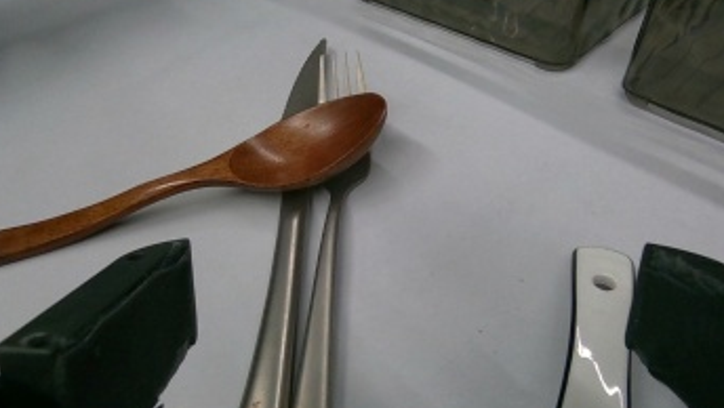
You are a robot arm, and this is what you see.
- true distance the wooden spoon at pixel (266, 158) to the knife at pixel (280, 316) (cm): 6
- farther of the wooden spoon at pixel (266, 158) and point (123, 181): point (123, 181)
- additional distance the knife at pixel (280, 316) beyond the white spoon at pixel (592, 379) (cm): 4
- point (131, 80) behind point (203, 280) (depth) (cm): 11
